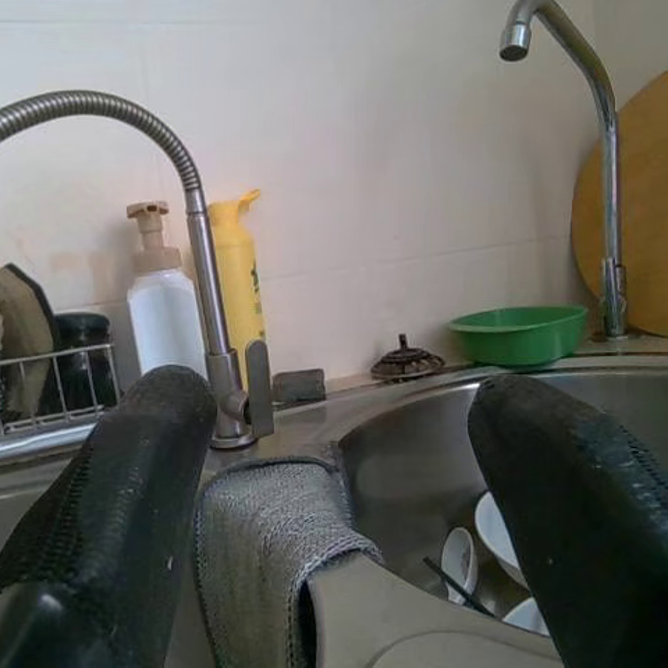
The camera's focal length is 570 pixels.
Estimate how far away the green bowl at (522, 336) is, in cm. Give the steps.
Physical span ≈ 12.1 cm
Opposite edges: (458, 336), (582, 336)
Span in pixels = 582 − 458 = 124 px
Distance = focal length × physical span ÷ span in pixels = 570 × 12.1 ÷ 124 = 55.6 cm
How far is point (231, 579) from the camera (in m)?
0.326
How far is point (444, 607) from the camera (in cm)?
22.7
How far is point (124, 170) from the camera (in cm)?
50.4
